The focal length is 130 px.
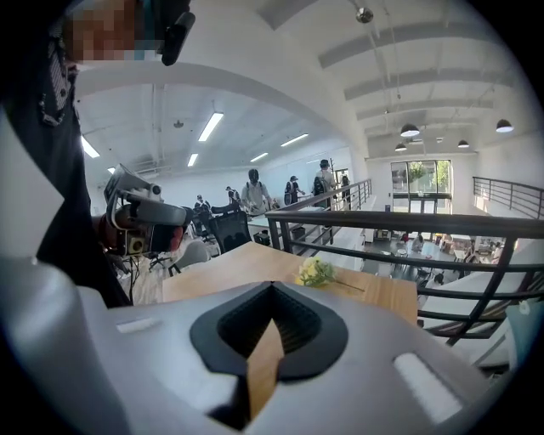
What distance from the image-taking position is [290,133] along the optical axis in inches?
178.40

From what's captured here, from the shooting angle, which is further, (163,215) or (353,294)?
(353,294)

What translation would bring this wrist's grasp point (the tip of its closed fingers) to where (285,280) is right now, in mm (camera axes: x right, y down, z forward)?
(71, 258, 481)

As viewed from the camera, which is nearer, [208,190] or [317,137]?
[317,137]

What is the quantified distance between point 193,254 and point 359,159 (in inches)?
252.61

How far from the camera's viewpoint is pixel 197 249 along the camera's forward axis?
1392 millimetres

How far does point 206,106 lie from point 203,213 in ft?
9.126

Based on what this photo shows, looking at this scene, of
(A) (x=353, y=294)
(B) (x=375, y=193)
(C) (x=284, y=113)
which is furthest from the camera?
(B) (x=375, y=193)

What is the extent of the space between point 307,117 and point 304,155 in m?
3.775

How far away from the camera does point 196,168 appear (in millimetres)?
4897

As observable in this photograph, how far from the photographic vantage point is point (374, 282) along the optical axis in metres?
0.421

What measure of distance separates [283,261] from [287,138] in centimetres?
533.1

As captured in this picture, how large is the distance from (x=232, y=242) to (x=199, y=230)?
7.112 feet

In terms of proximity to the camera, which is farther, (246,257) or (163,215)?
(246,257)

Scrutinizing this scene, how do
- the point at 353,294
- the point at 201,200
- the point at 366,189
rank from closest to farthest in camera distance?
the point at 353,294
the point at 201,200
the point at 366,189

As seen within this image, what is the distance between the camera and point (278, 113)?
3317 mm

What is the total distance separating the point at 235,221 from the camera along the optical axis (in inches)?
65.63

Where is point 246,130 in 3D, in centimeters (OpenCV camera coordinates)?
(-89.9, -310.1, 403.1)

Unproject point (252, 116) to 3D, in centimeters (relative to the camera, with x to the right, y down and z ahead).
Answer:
(-58.3, -304.1, 328.5)

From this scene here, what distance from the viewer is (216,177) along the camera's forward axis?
5407 millimetres

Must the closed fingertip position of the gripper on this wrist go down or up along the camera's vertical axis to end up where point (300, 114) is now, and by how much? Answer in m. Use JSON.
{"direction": "up", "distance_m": 1.418}

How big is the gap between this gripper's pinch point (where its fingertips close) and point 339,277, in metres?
0.565

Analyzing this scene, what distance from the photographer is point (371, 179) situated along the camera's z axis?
5.426m

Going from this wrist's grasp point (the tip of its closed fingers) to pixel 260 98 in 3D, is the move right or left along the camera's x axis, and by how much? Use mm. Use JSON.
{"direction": "left", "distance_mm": 109}

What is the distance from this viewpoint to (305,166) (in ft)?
16.522

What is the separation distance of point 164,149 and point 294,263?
5271mm

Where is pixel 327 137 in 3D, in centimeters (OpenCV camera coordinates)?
(213.5, -308.1, 425.0)
